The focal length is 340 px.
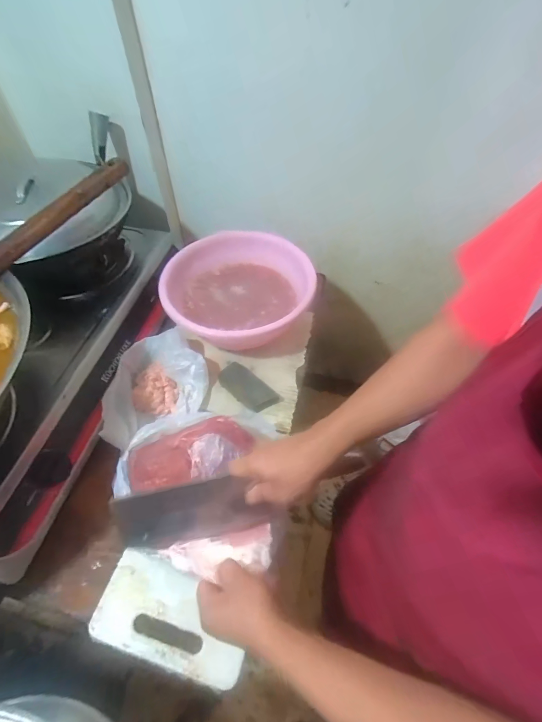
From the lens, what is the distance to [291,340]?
2.413ft

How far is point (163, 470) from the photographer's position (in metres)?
0.425

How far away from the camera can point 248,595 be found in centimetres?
35.1

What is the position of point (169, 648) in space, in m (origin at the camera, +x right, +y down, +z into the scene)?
(-0.124, 0.352, 0.416)

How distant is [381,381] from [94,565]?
47.2 cm

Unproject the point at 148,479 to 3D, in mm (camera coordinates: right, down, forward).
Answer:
(-154, 148, 426)

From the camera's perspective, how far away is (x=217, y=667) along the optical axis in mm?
399

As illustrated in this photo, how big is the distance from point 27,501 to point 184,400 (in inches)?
10.48

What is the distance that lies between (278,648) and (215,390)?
431 mm

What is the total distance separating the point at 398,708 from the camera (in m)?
0.236

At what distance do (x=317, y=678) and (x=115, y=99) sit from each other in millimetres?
947

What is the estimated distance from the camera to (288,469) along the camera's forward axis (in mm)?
375

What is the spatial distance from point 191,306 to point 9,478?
0.419 m

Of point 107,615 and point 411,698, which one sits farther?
point 107,615

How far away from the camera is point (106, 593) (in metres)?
0.448

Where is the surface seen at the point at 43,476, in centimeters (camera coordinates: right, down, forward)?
(-33.6, 17.1, 50.3)

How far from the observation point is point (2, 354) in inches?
16.73

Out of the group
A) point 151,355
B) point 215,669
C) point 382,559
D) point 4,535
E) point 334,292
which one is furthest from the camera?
point 334,292

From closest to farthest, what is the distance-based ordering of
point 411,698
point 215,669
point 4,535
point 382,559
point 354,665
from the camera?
1. point 411,698
2. point 354,665
3. point 382,559
4. point 215,669
5. point 4,535

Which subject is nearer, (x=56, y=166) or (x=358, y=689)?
(x=358, y=689)

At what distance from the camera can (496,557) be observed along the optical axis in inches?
7.48

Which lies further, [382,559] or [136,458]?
[136,458]

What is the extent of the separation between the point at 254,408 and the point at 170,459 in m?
0.223
